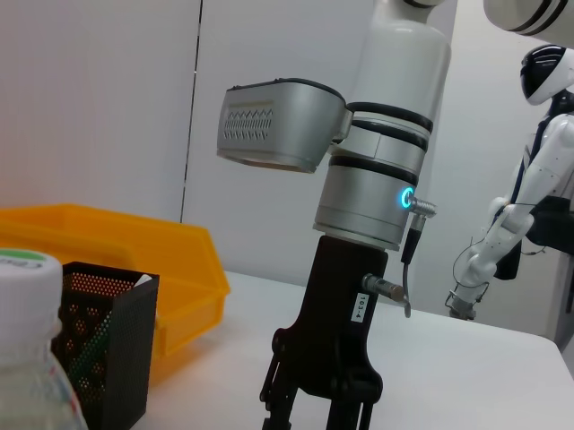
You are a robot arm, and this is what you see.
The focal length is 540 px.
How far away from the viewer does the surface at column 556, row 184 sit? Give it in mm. Maybe 1827 mm.
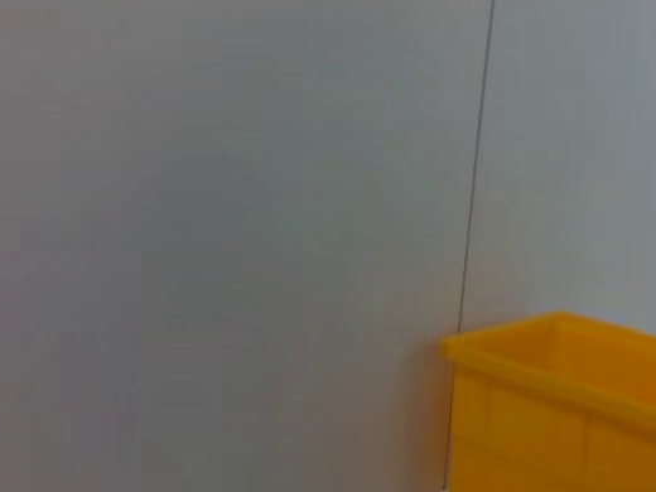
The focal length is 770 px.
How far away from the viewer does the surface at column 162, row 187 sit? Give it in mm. Maybe 343 mm.
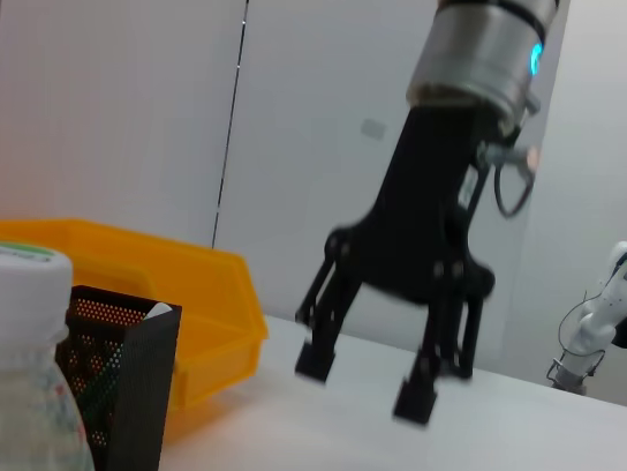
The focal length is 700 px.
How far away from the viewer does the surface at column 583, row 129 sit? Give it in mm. Maybe 2469 mm.
